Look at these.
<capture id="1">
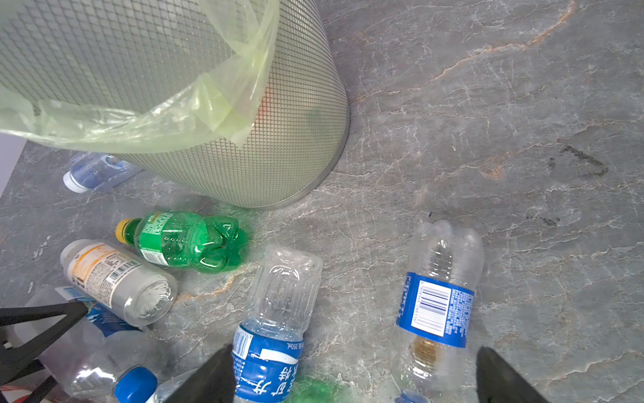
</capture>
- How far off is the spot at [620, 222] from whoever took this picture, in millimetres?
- 221 mm
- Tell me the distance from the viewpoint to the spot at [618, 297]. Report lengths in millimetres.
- 207 mm
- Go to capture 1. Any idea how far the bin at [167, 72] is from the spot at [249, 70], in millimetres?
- 42 mm
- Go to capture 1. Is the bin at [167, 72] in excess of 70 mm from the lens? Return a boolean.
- True
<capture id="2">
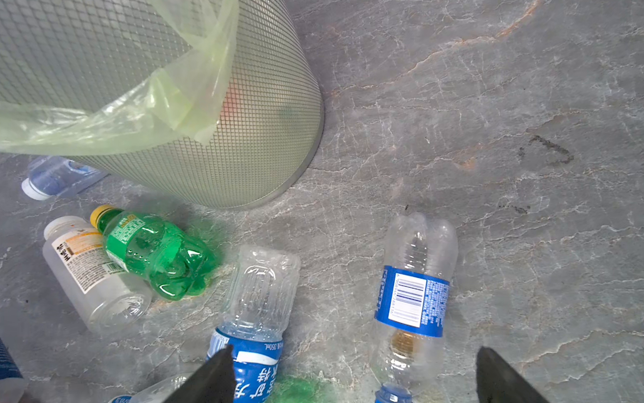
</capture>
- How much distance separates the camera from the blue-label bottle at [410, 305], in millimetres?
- 209 mm
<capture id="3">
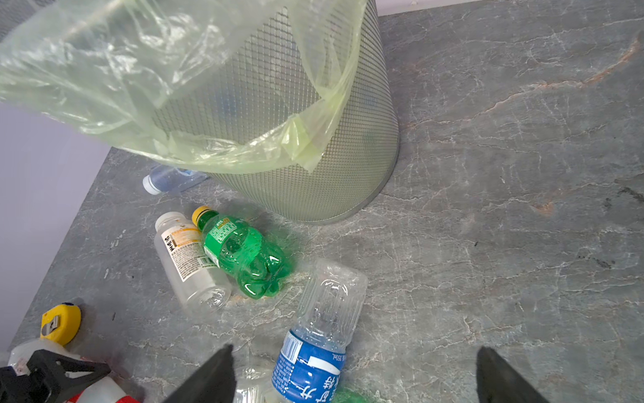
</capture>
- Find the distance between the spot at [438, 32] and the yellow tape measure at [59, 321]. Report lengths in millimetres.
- 714 mm
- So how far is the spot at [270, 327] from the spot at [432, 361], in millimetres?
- 192 mm
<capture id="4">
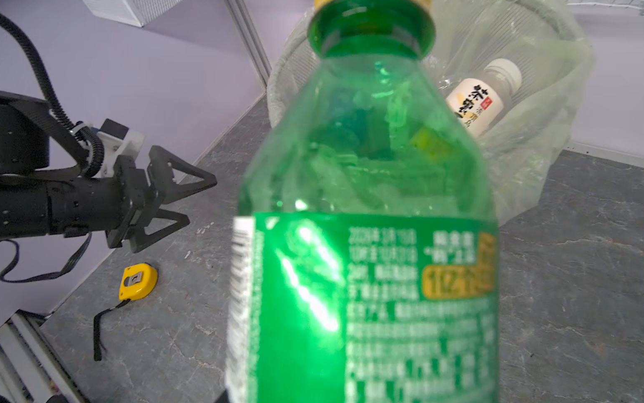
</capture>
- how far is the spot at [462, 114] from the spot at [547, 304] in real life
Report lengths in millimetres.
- 284 mm
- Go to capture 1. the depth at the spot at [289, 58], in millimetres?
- 211 mm
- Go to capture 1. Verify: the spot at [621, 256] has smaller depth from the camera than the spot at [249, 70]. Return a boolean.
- False
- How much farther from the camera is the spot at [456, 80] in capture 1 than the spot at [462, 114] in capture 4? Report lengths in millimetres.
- 65 mm
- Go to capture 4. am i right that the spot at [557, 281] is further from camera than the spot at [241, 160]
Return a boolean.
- False
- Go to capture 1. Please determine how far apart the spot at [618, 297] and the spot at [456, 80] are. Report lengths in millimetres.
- 254 mm
